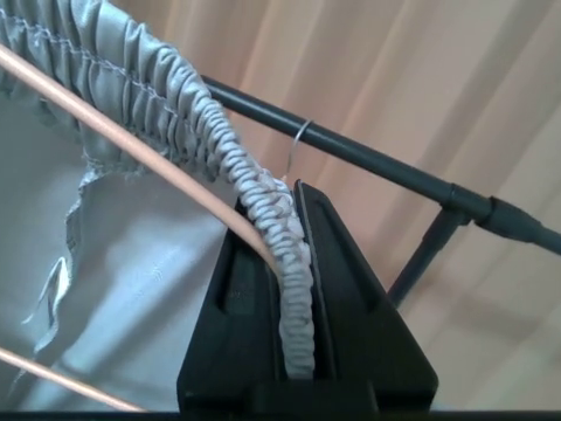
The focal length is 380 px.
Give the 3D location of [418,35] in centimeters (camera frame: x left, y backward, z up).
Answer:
(-18.1, -50.8, 22.9)

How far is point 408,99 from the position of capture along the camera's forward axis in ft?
1.782

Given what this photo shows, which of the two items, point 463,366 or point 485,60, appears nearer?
point 485,60

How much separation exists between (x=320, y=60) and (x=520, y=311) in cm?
53.0

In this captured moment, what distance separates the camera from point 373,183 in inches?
23.80

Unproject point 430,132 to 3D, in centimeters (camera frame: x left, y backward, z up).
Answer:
(-21.4, -55.7, 11.1)

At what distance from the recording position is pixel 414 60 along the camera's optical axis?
1.709ft

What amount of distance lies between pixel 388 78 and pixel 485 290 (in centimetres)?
38.9

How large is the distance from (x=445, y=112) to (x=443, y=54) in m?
0.077

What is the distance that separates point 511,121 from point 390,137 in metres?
0.157

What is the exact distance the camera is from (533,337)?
677 millimetres

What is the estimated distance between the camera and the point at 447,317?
68.9cm

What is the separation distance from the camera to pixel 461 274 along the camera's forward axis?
0.649m

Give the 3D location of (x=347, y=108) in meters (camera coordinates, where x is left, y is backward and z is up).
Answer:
(-0.097, -0.558, 0.148)

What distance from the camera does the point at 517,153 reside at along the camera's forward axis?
21.79 inches

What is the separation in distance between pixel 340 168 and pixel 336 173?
0.40 inches

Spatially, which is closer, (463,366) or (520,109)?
(520,109)

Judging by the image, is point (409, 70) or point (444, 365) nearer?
point (409, 70)

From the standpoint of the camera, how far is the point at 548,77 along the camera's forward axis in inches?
20.07

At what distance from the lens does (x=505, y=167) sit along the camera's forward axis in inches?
22.18

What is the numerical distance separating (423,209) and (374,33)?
27.4 cm
